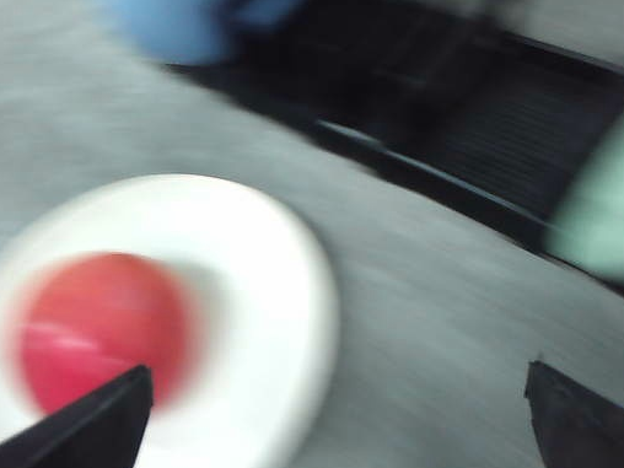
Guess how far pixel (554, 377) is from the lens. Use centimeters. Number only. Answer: 11.3
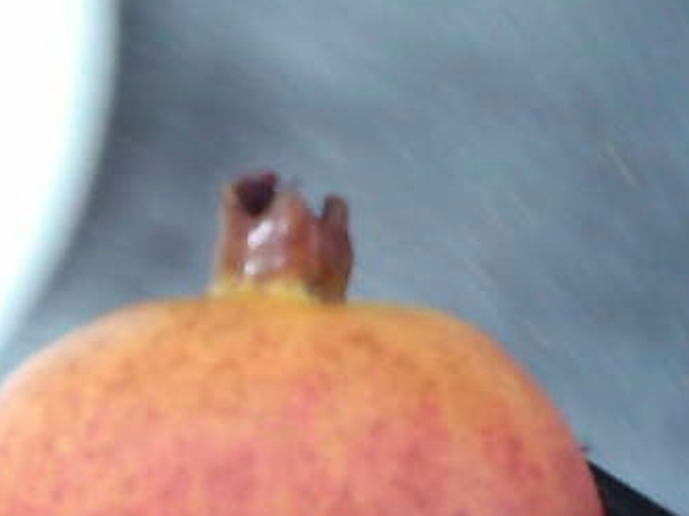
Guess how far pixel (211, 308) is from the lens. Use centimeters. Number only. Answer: 9.8
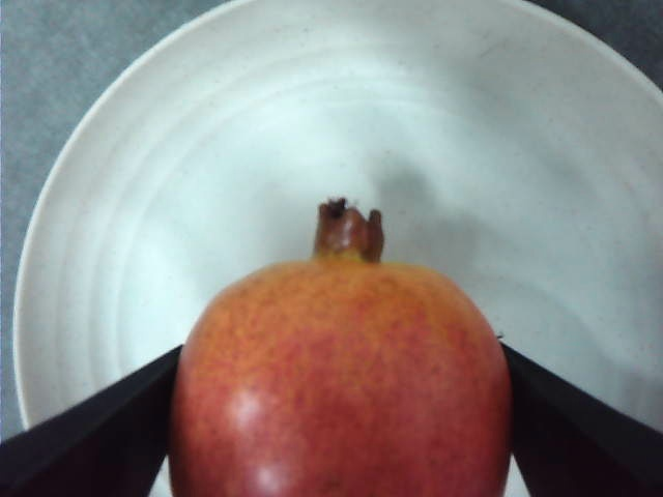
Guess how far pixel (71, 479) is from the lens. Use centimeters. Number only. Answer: 7.6
